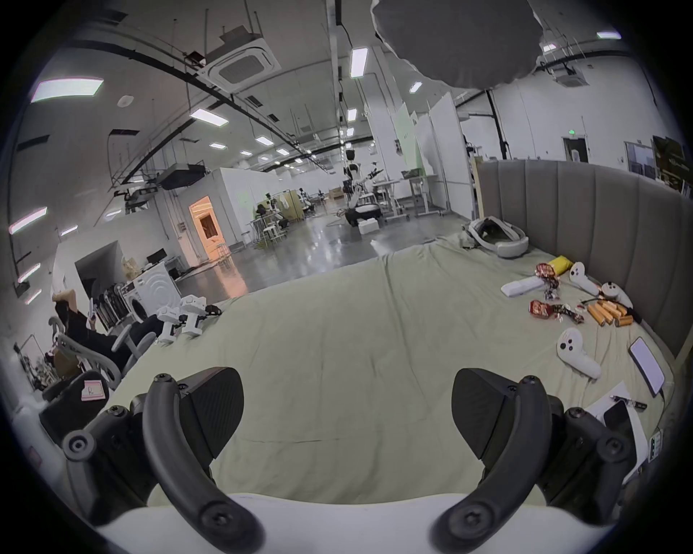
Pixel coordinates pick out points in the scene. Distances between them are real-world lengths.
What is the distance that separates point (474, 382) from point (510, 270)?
2.217 feet

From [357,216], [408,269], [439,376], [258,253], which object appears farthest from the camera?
[258,253]

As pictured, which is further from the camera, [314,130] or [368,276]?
[314,130]

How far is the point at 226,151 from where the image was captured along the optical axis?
5.62 m

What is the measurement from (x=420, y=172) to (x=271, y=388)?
3792 mm

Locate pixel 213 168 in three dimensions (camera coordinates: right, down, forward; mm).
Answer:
(-4828, -3930, 5741)

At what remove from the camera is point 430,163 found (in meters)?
3.16

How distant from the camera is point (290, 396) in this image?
0.39m

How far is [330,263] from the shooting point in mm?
2664

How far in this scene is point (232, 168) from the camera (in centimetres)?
612.5

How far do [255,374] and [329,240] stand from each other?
135.79 inches

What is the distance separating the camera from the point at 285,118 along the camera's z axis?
5.69 meters

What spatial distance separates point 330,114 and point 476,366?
8.26m

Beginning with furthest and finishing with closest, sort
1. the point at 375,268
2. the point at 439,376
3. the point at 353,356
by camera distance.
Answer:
1. the point at 375,268
2. the point at 353,356
3. the point at 439,376

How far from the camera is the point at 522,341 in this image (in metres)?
0.32

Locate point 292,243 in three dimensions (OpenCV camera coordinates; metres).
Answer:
(-1.228, -0.784, 4.557)

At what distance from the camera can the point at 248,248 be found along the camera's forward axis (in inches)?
229.35

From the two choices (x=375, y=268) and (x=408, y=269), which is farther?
(x=375, y=268)

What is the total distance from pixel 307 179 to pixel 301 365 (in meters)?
7.12

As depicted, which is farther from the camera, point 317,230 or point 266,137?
point 266,137

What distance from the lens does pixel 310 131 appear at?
6.21 m

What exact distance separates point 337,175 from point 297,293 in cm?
658.0

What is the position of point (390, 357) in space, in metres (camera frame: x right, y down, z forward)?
(0.096, 0.176, 0.425)
